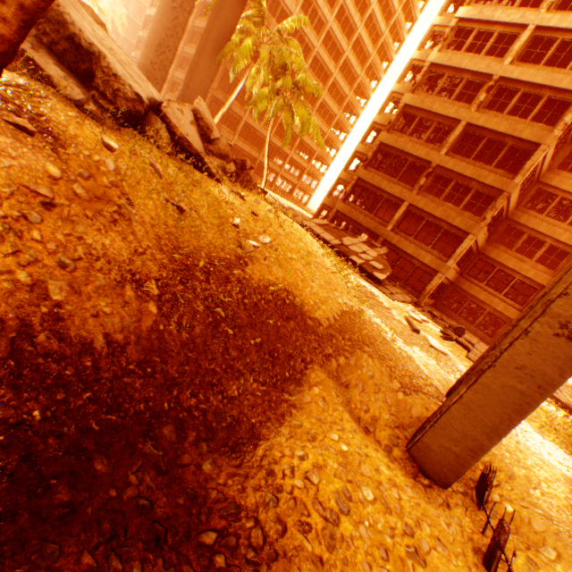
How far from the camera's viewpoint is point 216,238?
22.8 ft

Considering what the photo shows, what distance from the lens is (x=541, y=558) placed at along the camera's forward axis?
6180 mm

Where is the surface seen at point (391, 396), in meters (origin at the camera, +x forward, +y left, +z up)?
(8.57, -3.15, -3.31)

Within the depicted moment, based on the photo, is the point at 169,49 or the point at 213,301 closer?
the point at 213,301

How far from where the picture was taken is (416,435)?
726cm

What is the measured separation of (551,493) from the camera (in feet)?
24.8

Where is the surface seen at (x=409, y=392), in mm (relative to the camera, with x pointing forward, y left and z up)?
(8797, -3807, -3285)

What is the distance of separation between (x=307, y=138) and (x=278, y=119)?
21.9ft

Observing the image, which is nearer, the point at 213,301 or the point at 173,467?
the point at 173,467

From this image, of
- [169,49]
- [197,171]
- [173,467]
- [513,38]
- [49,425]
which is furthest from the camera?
[513,38]

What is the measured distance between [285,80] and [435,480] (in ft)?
63.2

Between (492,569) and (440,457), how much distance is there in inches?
74.8

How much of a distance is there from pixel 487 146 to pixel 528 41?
19.1 feet

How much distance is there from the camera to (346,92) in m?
43.6

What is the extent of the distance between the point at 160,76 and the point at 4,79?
17.4m

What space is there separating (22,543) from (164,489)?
1569 mm

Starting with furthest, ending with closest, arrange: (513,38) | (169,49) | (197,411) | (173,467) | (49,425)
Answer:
(513,38) > (169,49) > (197,411) > (173,467) > (49,425)

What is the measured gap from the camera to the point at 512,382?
6.05m

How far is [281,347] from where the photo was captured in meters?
7.40

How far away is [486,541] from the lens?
610cm

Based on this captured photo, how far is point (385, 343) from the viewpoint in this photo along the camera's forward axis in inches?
392

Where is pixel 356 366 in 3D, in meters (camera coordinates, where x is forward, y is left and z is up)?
(8.59, -2.11, -2.43)

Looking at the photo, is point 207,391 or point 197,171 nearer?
point 207,391
